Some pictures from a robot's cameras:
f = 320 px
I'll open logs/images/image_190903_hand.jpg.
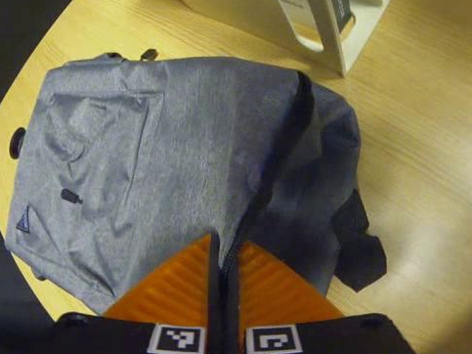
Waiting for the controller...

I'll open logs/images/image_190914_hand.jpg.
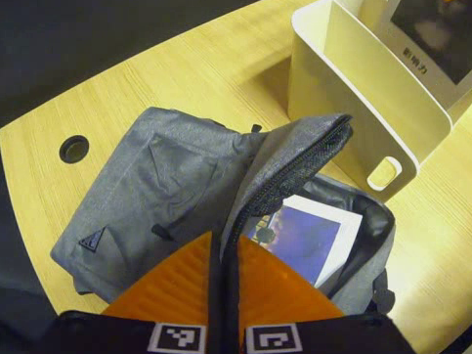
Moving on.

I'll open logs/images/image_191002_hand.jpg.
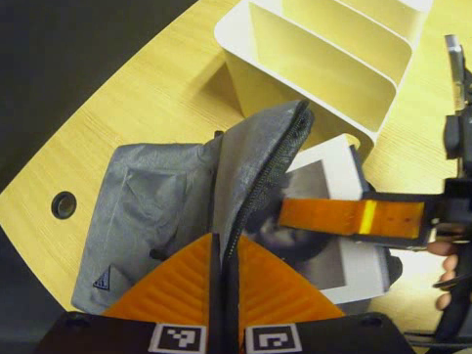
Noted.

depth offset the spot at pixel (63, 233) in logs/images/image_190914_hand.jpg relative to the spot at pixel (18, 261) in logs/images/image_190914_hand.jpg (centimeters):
-8.2
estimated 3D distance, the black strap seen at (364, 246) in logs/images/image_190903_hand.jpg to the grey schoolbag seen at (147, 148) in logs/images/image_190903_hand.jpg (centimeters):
20.4
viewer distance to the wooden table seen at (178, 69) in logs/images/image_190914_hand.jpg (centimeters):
51.2
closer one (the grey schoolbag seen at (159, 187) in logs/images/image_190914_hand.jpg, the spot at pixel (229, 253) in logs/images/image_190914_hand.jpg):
spot at pixel (229, 253) in logs/images/image_190914_hand.jpg
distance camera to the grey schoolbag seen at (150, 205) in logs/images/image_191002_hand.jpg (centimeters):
42.1
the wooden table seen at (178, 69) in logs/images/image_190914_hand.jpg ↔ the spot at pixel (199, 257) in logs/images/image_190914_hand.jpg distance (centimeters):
46.5
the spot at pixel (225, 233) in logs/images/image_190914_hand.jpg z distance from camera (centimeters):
14.2
